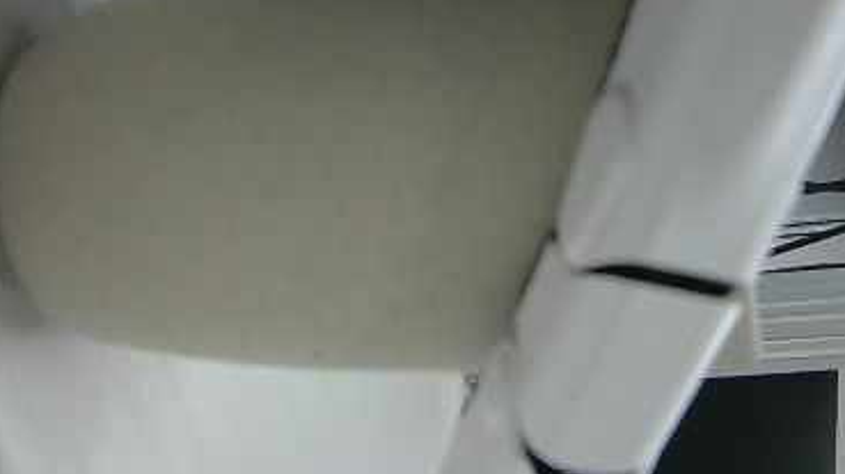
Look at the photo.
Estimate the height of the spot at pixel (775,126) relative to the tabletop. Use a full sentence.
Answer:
Relative to the tabletop, the height of the spot at pixel (775,126) is 10.4cm.
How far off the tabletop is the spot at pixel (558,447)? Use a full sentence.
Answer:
Relative to the tabletop, the height of the spot at pixel (558,447) is 8.5cm.
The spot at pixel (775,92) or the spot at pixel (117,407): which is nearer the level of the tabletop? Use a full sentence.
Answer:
The one that's lower is the spot at pixel (117,407).
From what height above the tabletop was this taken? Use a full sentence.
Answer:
The camera is 8.8cm above the tabletop.
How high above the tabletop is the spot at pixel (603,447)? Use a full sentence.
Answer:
Relative to the tabletop, the height of the spot at pixel (603,447) is 8.9cm.
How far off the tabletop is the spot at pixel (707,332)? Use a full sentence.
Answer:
Measured up from the tabletop, the spot at pixel (707,332) is at 9.8cm.
